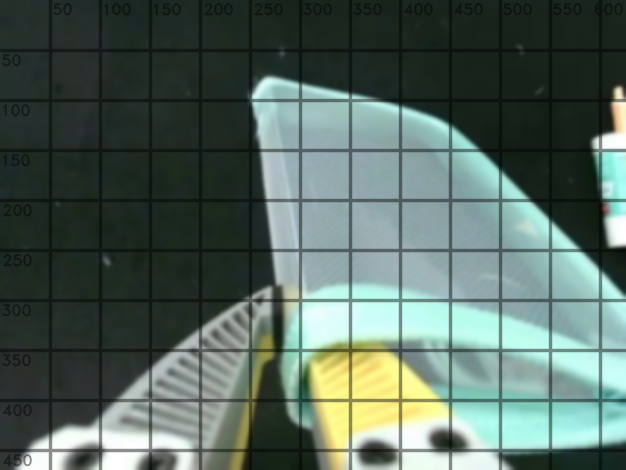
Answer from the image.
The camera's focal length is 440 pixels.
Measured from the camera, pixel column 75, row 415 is 254 millimetres away.
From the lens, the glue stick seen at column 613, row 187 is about 319 millimetres away.
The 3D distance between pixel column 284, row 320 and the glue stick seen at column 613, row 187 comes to 306 millimetres.
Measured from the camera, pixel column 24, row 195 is 268 millimetres away.
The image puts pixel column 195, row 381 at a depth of 91 millimetres.
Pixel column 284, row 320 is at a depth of 123 millimetres.
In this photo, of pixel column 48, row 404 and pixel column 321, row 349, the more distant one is pixel column 48, row 404.
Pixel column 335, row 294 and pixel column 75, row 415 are 213 millimetres apart.
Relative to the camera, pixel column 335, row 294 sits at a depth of 117 millimetres.
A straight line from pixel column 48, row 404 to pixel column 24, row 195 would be 123 millimetres long.
